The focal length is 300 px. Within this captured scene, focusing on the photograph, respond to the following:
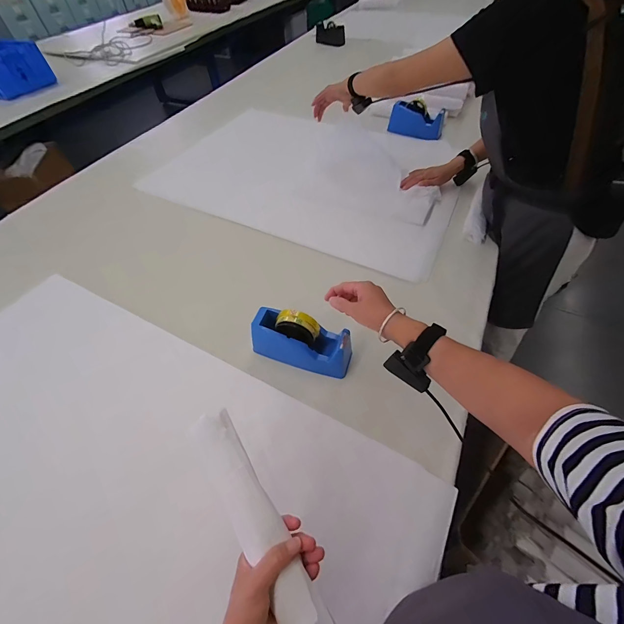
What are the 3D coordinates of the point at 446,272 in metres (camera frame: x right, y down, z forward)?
(0.333, -0.098, 0.753)

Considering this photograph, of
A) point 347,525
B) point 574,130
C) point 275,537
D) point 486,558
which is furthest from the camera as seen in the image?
point 486,558

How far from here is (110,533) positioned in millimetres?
525

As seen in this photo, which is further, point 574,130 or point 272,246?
point 272,246

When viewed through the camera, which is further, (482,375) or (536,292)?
(536,292)

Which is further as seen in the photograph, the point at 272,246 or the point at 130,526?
the point at 272,246

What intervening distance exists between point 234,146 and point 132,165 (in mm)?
428

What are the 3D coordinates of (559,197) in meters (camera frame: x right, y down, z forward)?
(0.569, -0.264, 0.701)

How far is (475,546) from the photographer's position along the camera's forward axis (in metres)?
1.083

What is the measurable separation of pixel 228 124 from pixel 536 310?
1.405 metres

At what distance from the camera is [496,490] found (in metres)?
1.126

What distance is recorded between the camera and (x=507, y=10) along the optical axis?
1.827 ft

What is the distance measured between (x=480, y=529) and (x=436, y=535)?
35.11 inches

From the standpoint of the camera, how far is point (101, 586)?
488 mm

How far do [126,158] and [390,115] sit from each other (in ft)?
3.549

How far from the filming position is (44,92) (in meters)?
1.901

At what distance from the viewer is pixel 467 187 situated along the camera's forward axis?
1001mm

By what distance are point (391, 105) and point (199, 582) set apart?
5.210ft

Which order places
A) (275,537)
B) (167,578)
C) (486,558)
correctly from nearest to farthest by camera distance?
(275,537), (167,578), (486,558)

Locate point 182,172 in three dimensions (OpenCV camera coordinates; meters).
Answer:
(-0.566, -0.607, 1.329)

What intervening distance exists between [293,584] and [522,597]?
20.8 centimetres

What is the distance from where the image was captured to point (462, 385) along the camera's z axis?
15.21 inches

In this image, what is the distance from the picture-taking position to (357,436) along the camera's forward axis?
1.784 ft
